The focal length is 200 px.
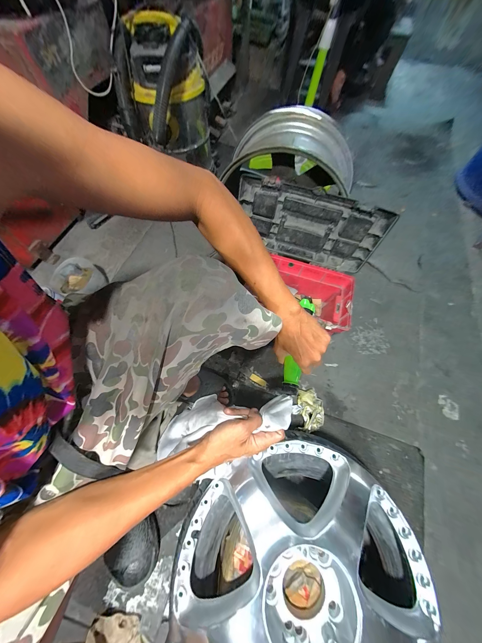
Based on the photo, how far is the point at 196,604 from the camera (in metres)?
0.335

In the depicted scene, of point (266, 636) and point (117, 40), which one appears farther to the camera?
point (117, 40)

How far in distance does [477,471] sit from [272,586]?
27.24 inches

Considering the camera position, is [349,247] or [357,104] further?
[357,104]

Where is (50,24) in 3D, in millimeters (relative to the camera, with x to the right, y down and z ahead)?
(-537, -836, 575)

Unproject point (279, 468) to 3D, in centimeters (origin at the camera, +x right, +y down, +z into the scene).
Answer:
(8.7, 33.7, 46.7)

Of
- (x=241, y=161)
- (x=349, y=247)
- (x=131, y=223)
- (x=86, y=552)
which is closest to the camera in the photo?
(x=86, y=552)

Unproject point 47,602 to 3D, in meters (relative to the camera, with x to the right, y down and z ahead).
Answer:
(-0.235, 0.340, 0.247)

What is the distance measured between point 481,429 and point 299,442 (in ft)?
2.271

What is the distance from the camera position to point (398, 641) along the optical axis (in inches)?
11.96

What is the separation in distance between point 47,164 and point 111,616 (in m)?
0.851

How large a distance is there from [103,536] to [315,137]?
90.3 centimetres

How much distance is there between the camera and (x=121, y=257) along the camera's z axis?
86.8cm

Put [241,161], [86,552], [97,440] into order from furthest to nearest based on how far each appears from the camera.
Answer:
[241,161], [97,440], [86,552]

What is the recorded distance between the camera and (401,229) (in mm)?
1019

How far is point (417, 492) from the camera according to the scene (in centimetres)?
58.8

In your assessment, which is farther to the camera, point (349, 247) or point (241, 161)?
point (349, 247)

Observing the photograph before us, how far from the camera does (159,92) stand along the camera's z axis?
2.236 ft

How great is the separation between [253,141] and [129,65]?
0.492 m

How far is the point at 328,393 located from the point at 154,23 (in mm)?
1337

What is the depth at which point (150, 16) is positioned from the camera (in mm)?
660

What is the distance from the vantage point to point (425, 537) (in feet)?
1.807

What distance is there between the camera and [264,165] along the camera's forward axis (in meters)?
1.016
